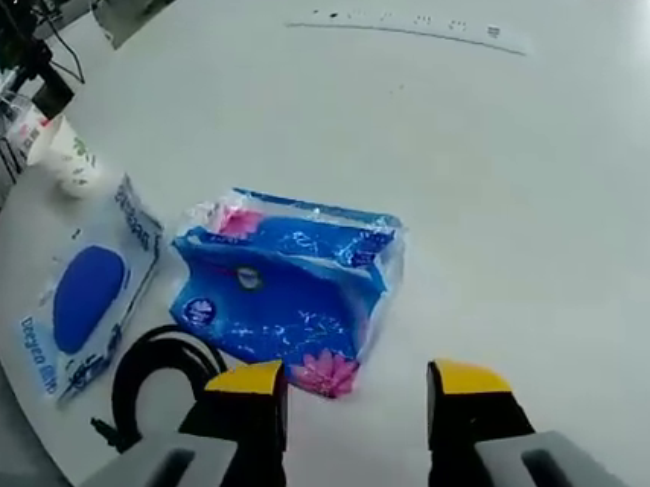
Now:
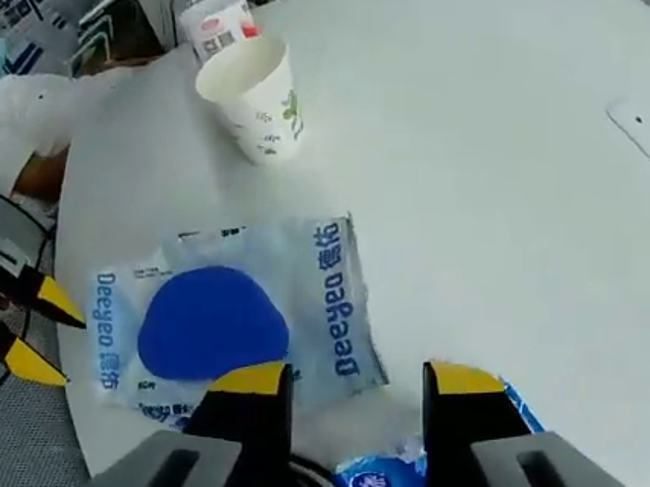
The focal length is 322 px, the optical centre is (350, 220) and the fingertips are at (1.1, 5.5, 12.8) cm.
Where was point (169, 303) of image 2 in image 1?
[62, 295]
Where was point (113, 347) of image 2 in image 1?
[46, 362]
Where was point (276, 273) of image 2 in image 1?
[106, 232]
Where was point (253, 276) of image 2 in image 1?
[97, 243]
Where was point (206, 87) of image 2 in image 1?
[33, 160]
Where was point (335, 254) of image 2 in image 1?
[126, 198]
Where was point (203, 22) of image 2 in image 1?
[19, 130]
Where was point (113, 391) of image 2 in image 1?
[56, 392]
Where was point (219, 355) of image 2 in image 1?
[96, 300]
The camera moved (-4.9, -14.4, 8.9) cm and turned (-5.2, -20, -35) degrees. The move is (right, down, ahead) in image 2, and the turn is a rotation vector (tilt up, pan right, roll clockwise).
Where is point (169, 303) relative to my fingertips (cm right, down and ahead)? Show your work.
Match in image 1: (62, 295)
Lens distortion: too large to triangulate
Depth by eye ≈ 18.7 cm
Right of the camera ≈ -12.1 cm
Down from the camera ≈ 5.6 cm
From the fingertips = (right, down, depth) - fingertips = (-12.1, 5.6, 18.7) - (1.1, 5.5, 12.8) = (-13.2, 0.1, 5.9) cm
If I closed now, would that point be between the fingertips? no
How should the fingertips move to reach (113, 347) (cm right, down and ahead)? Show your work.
Match in image 1: (46, 362)
Lens distortion: too large to triangulate
Depth by eye ≈ 17.3 cm
Right of the camera ≈ -17.2 cm
Down from the camera ≈ 9.3 cm
From the fingertips = (right, down, depth) - fingertips = (-17.2, 9.3, 17.3) - (1.1, 5.5, 12.8) = (-18.3, 3.8, 4.5) cm
If I closed now, would that point be between the fingertips? no
